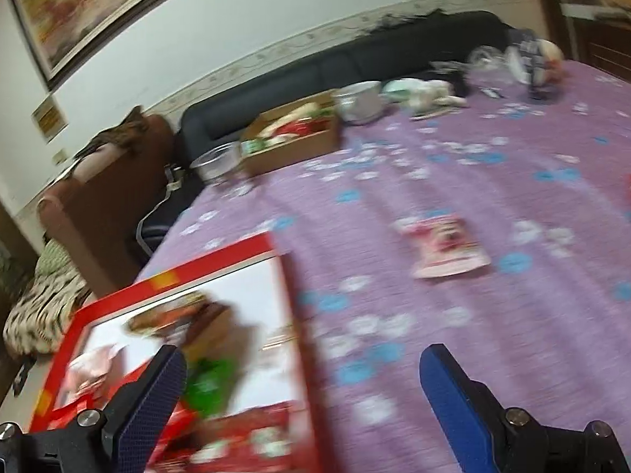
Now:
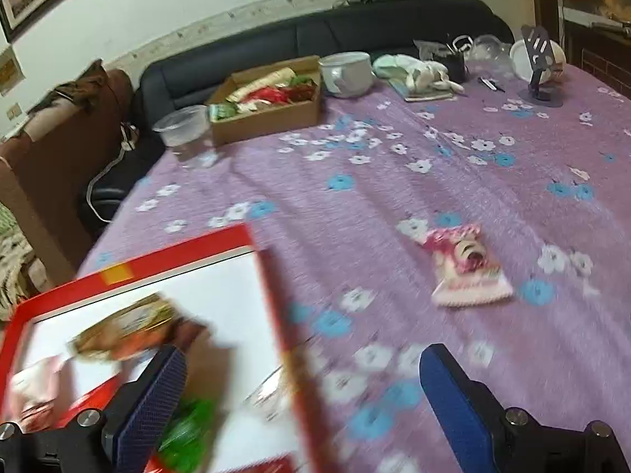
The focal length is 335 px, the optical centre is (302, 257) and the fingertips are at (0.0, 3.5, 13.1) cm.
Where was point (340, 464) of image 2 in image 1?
[329, 406]
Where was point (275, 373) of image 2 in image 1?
[284, 343]
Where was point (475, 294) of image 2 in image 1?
[451, 267]
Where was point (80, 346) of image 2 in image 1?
[132, 326]
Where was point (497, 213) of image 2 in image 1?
[482, 202]
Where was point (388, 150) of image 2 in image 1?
[392, 164]
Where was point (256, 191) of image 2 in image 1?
[280, 210]
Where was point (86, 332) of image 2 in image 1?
[137, 316]
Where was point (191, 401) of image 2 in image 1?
[215, 362]
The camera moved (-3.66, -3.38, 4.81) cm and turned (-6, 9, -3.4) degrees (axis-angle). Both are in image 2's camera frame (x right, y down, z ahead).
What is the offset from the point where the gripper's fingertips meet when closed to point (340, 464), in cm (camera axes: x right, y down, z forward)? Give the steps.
Same point in image 1: (329, 406)
Lens distortion: too large to triangulate
Depth ~ 14.1 cm
Right of the camera ~ 1.9 cm
Down from the camera ~ 10.2 cm
Offset = (right, down, depth) - fingertips = (1.9, 10.2, 14.1) - (0.0, 3.5, 13.1) = (1.9, 6.7, 1.0) cm
Between the fingers? no
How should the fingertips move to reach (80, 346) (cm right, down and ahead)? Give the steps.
Same point in image 1: (132, 326)
Lens distortion: too large to triangulate
Depth ~ 17.0 cm
Right of the camera ~ -13.9 cm
Down from the camera ~ 5.6 cm
Offset = (right, down, depth) - fingertips = (-13.9, 5.6, 17.0) - (0.0, 3.5, 13.1) = (-13.9, 2.1, 3.9) cm
Between the fingers? no
